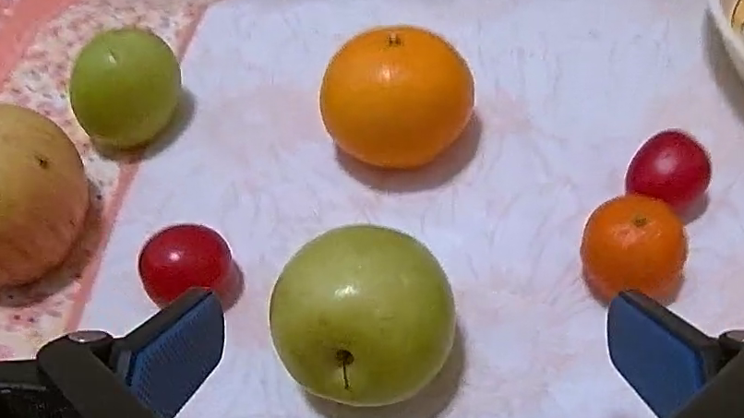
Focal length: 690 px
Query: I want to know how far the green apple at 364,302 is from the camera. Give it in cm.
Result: 17.9 cm.
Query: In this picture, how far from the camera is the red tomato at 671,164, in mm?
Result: 235 mm.
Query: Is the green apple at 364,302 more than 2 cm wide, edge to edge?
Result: Yes.
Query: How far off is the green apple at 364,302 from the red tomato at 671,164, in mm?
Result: 124 mm.
